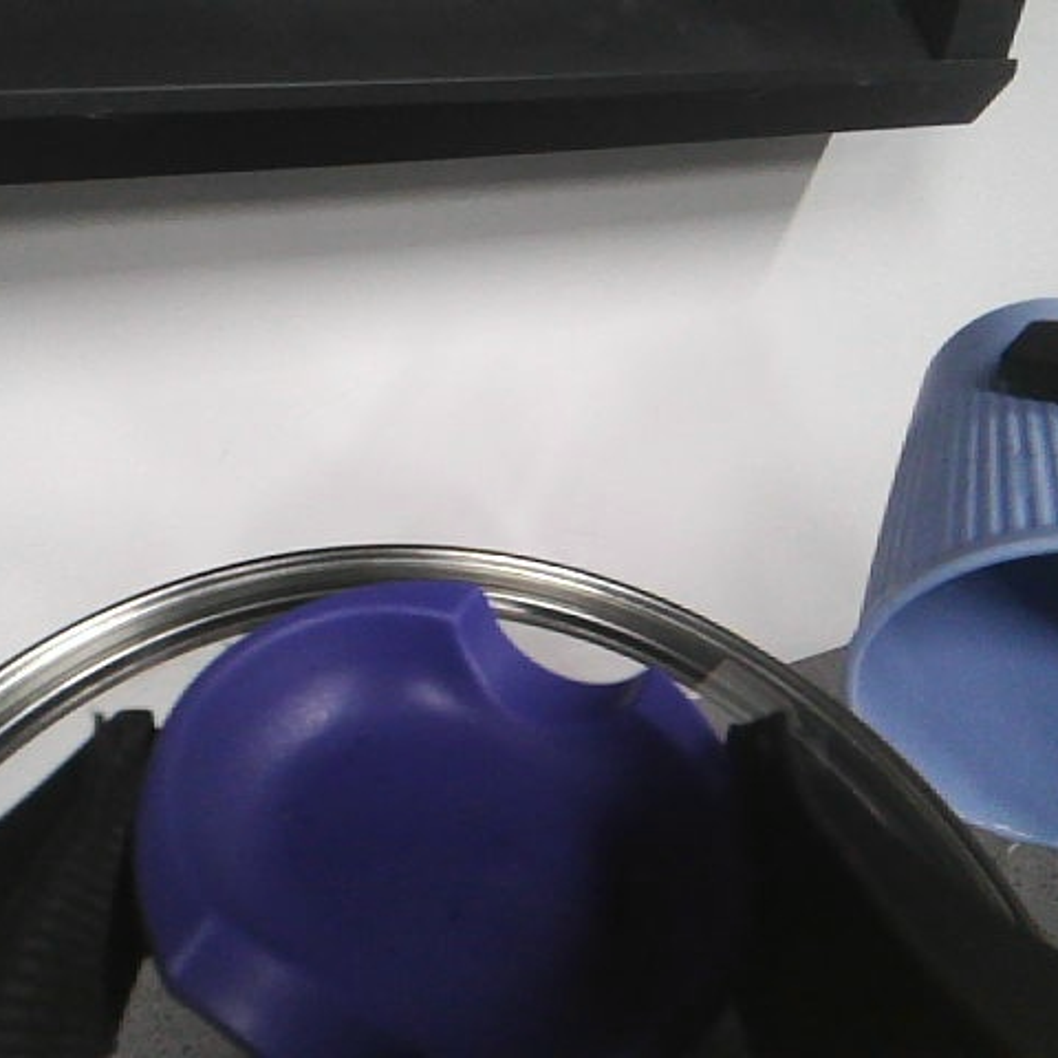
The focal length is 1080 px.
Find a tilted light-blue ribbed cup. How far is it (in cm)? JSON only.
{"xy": [1021, 598], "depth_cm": 25.9}
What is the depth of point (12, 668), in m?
0.176
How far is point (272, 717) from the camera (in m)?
0.119
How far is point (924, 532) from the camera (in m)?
0.216
